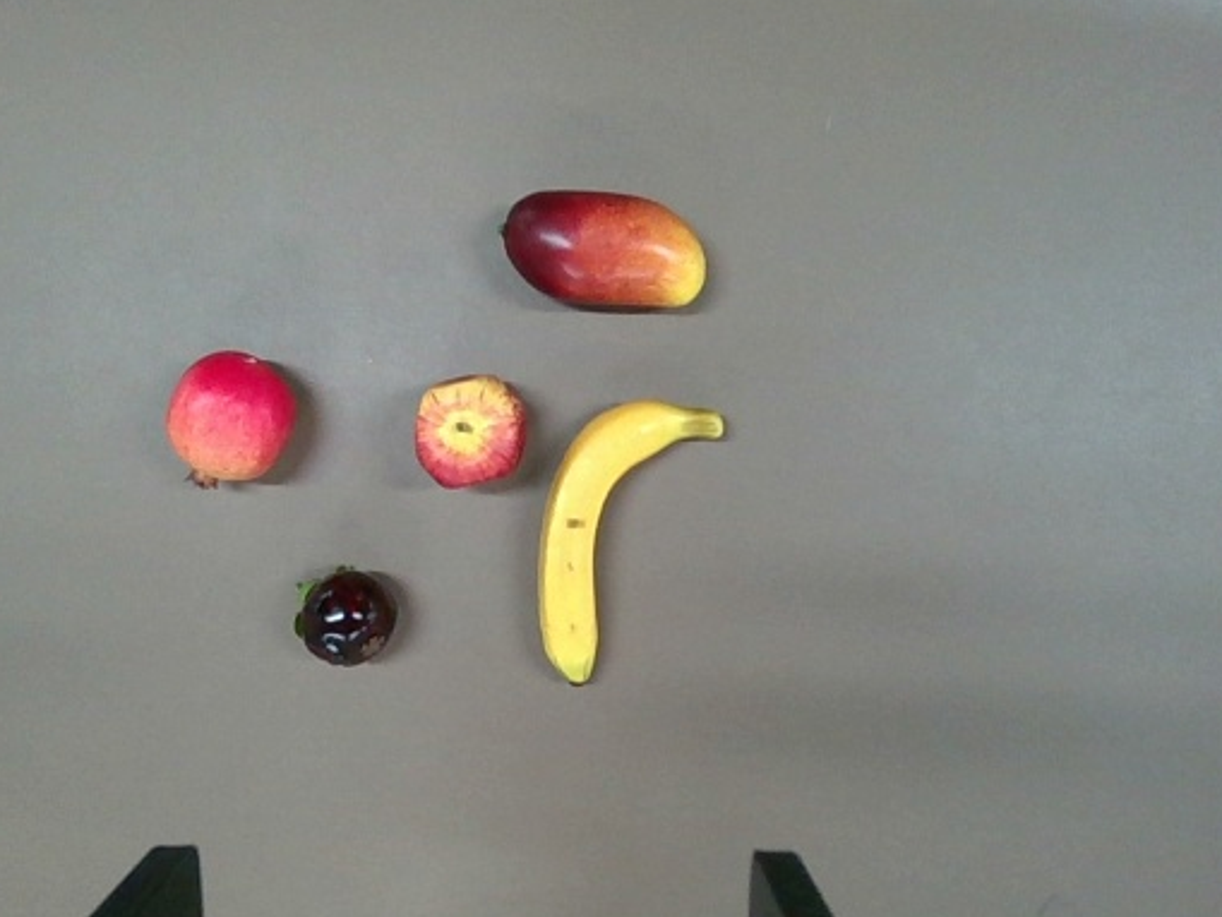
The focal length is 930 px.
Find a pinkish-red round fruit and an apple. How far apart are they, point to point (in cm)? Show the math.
Pinkish-red round fruit: at (229, 418), depth ≈ 54.5 cm
Apple: at (469, 428), depth ≈ 54.0 cm
Difference across the image ≈ 14.1 cm
Depth difference = 54.5 - 54.0 = 0.5 cm
Total distance = √(difference across the image² + depth difference²) = √(14.1² + 0.5²) = 14.1 cm
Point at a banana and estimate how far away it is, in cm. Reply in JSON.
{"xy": [625, 435], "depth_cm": 56.3}
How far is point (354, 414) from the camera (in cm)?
60.7
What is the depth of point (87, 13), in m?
0.585
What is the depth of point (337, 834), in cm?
64.2
